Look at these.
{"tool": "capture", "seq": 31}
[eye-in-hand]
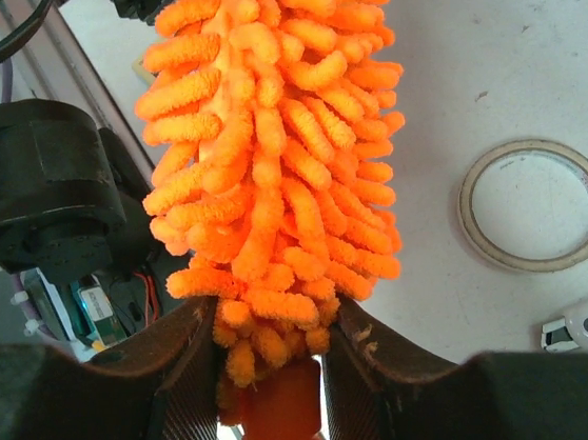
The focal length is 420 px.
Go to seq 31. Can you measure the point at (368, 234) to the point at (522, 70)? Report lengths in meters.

0.261

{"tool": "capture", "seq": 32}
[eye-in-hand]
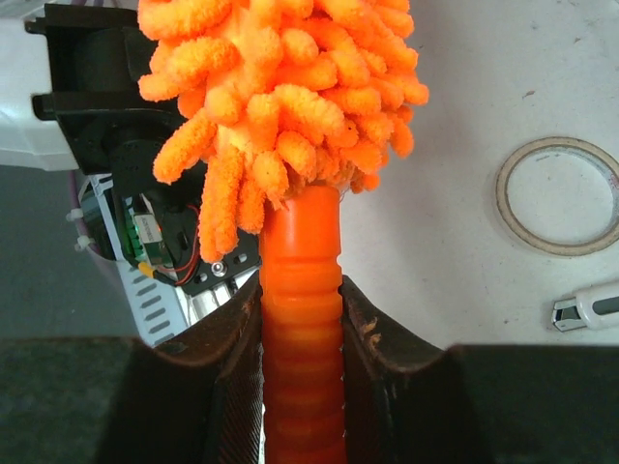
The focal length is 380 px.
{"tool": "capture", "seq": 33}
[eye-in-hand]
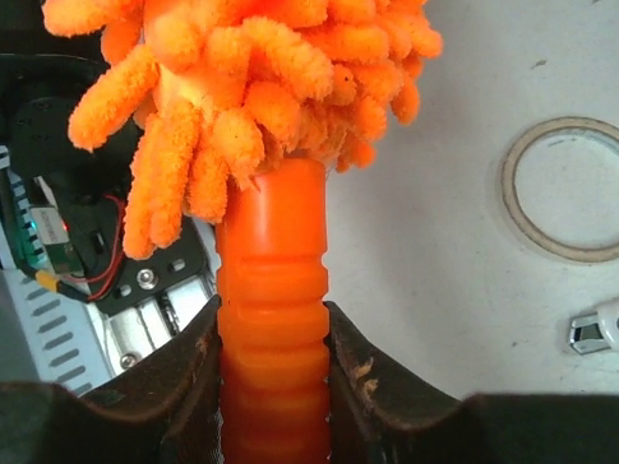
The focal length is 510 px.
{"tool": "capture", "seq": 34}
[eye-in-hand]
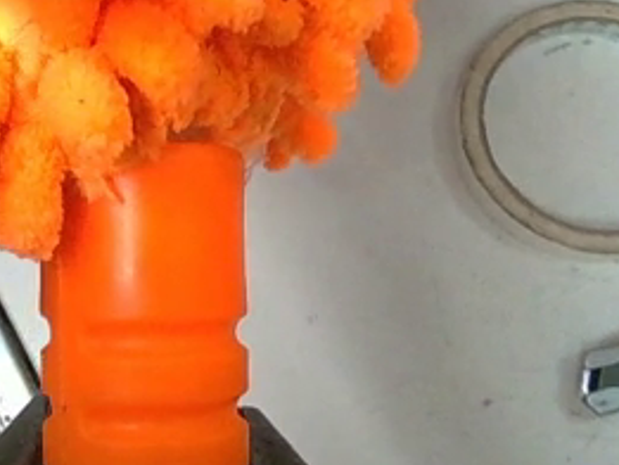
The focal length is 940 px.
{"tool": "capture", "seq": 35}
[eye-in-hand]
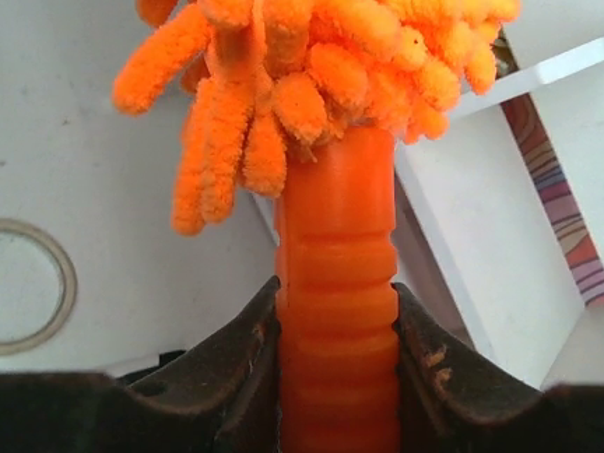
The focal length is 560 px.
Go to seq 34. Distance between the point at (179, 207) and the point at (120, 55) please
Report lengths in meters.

0.018

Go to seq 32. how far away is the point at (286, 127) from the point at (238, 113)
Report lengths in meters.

0.013

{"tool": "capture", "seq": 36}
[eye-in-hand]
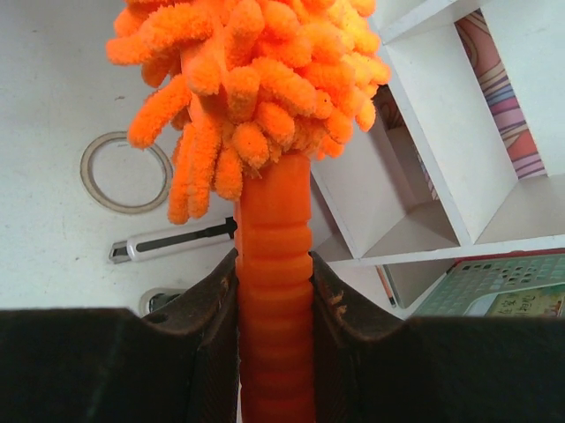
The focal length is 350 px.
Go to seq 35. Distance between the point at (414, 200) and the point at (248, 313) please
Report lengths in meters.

0.218

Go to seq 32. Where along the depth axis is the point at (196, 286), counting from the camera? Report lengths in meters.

0.300

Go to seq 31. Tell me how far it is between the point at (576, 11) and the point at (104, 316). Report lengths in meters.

0.416

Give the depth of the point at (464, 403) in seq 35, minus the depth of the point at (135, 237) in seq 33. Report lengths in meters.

-0.038

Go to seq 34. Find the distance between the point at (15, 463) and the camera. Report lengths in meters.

0.106

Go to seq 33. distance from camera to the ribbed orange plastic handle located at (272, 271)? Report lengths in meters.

0.107

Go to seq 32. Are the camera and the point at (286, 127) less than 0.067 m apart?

no

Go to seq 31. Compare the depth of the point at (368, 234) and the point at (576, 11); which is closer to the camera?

point at (368, 234)

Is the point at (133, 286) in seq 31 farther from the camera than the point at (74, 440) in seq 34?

yes

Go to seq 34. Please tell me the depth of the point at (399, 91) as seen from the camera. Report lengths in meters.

0.341

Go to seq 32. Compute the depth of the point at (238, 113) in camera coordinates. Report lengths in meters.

0.100

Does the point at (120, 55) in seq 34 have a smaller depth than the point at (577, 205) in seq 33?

yes

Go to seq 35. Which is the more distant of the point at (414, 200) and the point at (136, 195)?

point at (136, 195)

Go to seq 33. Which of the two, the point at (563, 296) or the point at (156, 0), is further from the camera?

point at (563, 296)

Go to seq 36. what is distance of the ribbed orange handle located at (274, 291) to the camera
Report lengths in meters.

0.104

